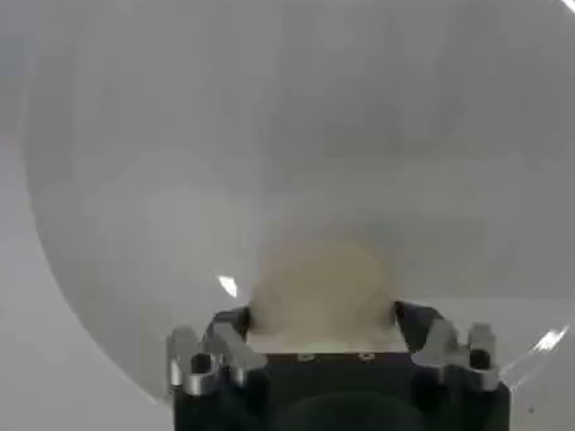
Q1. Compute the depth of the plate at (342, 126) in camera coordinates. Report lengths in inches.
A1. 8.8 in.

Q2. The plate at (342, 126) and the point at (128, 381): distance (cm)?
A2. 18.9 cm.

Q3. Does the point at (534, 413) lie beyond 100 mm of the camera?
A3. Yep.

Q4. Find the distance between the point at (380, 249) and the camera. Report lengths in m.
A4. 0.227 m.

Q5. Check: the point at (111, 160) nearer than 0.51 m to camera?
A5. Yep.

